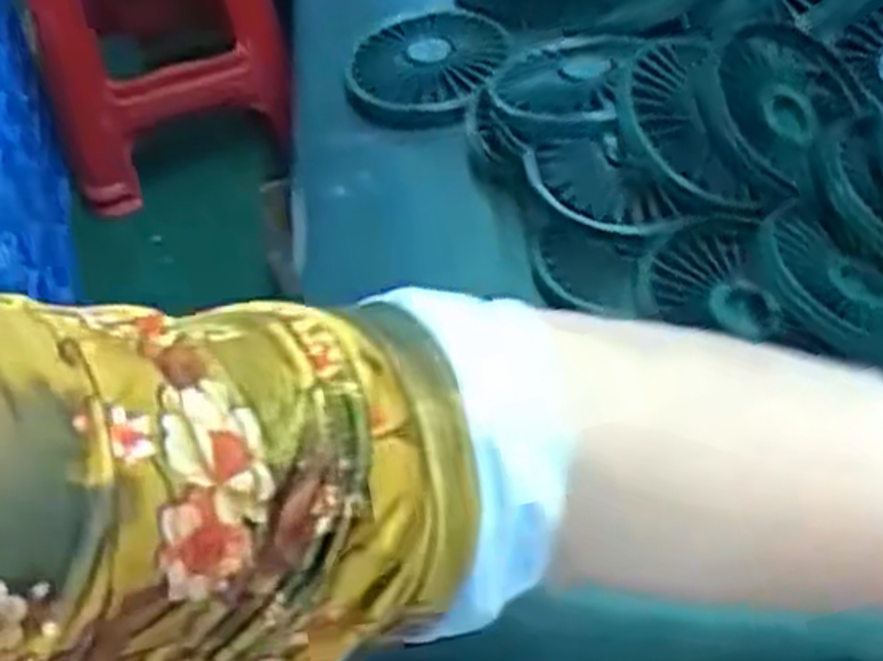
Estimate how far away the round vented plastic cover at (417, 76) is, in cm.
58.2
